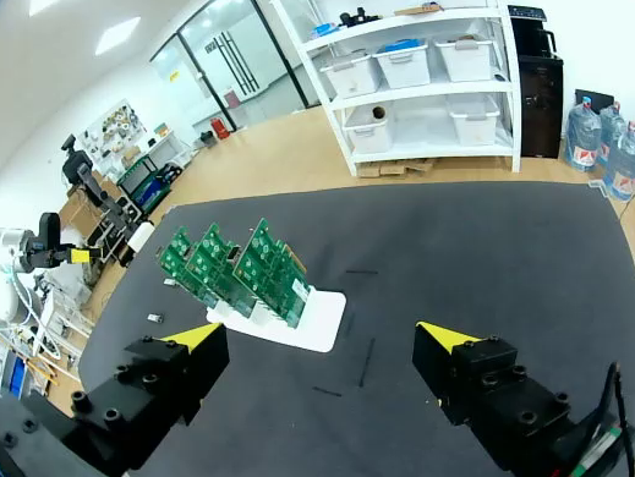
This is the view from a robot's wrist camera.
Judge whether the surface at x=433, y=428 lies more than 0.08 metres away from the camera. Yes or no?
yes
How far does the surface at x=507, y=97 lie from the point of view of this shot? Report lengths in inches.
40.8 inches, roughly.
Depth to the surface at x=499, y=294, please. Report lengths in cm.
That's 23.2 centimetres.
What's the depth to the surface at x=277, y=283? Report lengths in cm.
Its depth is about 25.7 centimetres.
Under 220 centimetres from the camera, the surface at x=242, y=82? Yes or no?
no
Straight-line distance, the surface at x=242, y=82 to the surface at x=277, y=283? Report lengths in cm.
It's about 408.2 centimetres.
